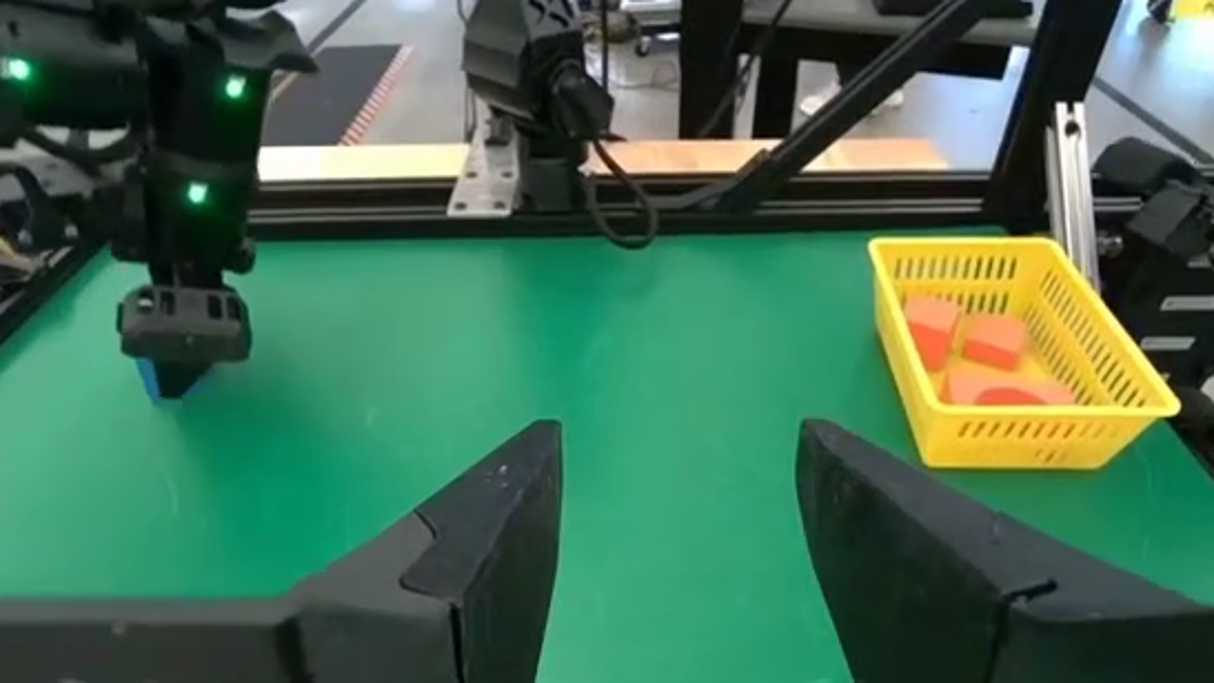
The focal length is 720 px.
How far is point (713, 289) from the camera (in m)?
0.504
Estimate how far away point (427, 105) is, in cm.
282.6
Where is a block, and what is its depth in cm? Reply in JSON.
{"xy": [931, 313], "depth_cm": 42.9}
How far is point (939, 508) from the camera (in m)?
0.076
